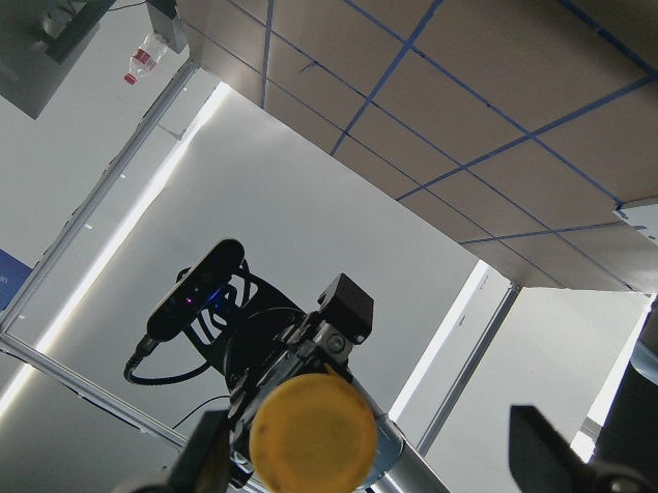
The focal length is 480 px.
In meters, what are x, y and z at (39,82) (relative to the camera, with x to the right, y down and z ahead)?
(-0.705, -0.401, 1.171)

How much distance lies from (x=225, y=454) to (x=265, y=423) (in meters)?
0.015

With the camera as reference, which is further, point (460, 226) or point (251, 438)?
point (460, 226)

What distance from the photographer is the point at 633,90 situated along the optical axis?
1.860 ft

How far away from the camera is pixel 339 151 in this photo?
1.355m

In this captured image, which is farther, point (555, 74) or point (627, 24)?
point (555, 74)

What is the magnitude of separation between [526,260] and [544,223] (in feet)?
0.965

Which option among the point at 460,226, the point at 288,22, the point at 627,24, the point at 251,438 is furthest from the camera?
the point at 460,226

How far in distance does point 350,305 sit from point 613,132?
1.898ft

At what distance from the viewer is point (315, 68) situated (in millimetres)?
975

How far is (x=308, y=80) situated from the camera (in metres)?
1.043

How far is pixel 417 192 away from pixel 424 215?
169 mm

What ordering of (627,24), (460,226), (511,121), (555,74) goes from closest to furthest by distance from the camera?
(627,24) → (555,74) → (511,121) → (460,226)

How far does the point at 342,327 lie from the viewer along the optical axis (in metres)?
0.248

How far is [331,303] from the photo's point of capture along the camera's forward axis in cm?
25.4

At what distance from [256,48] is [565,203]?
2.323 feet

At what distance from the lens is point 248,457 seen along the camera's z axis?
22.1 cm

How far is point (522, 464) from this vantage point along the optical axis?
0.444ft

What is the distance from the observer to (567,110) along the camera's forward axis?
668mm

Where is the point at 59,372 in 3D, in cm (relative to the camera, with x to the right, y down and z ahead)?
(-71.7, 33.5, 127.6)

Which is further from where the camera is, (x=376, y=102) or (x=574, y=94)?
(x=376, y=102)

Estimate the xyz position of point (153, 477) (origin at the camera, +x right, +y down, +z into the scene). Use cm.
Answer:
(-4.2, 5.5, 11.4)

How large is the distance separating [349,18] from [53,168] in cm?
226.7
